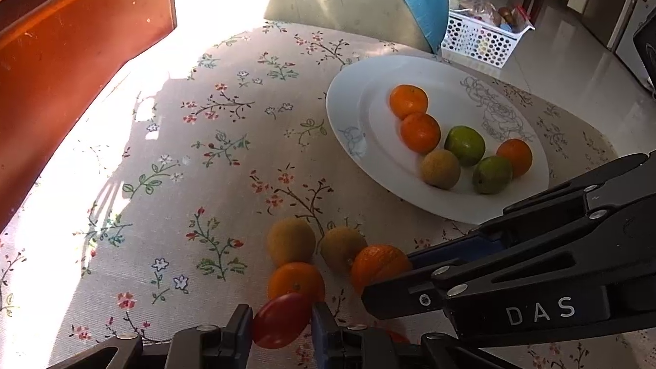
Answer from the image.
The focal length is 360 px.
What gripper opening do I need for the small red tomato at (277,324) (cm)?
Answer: 1.9 cm
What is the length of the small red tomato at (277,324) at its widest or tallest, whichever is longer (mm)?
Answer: 29 mm
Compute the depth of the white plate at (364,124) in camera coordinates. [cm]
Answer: 27.1 cm
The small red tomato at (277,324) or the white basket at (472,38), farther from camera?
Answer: the white basket
